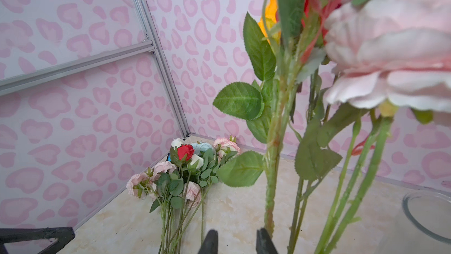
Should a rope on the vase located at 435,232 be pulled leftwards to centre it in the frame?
yes
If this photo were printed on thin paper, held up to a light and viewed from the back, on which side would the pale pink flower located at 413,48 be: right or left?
left
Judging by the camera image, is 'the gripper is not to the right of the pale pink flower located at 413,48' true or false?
true
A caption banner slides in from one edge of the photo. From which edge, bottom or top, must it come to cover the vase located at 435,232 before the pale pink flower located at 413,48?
bottom
